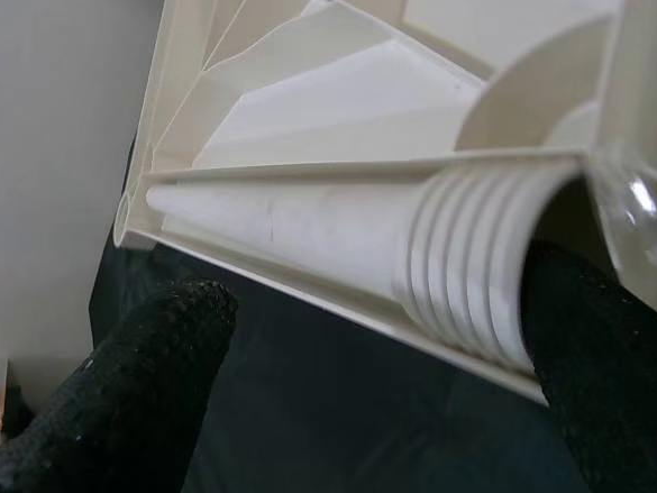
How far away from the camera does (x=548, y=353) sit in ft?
0.251

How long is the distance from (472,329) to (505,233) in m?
0.020

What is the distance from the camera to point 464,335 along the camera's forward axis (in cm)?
9.1

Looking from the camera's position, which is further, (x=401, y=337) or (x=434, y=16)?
(x=434, y=16)

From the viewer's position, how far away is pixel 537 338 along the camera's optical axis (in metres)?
0.078

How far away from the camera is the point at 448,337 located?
0.311 feet

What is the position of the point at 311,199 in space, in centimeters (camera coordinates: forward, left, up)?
(14.3, 0.5, 1.5)

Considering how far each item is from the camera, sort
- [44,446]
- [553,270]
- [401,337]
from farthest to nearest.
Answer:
1. [401,337]
2. [553,270]
3. [44,446]

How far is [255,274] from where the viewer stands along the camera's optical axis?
0.599 ft

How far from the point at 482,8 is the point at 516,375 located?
13.3cm

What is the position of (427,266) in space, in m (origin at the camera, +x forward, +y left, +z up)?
(0.091, -0.020, -0.004)

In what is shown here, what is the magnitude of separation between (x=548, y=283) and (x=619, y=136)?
1.28 inches

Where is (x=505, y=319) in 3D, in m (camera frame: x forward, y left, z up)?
(0.082, -0.032, -0.013)

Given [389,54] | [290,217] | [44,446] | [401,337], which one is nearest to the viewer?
[44,446]

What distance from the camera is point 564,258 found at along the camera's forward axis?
0.254 feet

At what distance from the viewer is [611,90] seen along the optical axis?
8.5cm

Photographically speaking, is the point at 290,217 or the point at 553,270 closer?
the point at 553,270

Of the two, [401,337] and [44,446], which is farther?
[401,337]

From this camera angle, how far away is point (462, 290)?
0.086m

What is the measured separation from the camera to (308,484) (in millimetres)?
191

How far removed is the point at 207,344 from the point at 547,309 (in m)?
0.061

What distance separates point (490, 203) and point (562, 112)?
0.114 ft

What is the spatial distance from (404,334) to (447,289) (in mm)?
24
